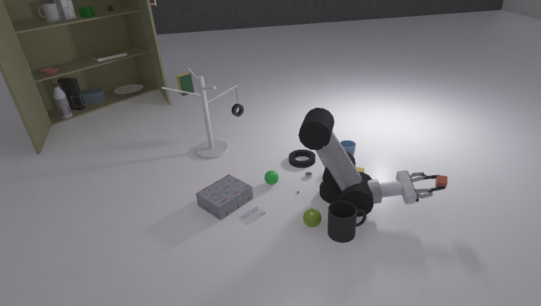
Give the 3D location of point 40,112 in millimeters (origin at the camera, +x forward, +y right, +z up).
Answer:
(1881, -1195, 211)

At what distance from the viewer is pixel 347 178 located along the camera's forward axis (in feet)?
3.853

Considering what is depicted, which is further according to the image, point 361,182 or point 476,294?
point 361,182

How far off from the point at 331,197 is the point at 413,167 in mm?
420

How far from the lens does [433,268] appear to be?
3.315ft

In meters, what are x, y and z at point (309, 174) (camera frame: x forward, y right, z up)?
(1.442, 0.156, -0.085)

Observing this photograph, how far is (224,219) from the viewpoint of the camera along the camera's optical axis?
4.072 ft

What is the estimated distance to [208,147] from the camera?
166.7cm

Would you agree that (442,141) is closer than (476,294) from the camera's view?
No

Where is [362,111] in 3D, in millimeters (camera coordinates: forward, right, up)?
(1954, 498, 226)

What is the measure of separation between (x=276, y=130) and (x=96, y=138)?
923 mm

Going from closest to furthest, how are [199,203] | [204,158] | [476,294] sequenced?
1. [476,294]
2. [199,203]
3. [204,158]

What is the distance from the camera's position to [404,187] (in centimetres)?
117.6

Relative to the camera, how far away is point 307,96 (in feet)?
7.170

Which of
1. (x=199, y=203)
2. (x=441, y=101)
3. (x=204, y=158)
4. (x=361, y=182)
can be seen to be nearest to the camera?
(x=361, y=182)

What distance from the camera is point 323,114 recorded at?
119.8 cm

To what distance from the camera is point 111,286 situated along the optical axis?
101.8 centimetres

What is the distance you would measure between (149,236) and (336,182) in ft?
2.111

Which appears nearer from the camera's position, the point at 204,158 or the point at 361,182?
the point at 361,182

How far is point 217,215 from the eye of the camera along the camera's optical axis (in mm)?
1239

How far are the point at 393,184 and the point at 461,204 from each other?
0.266 meters

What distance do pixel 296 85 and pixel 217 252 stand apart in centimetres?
150.8

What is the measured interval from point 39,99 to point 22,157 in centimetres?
36.4
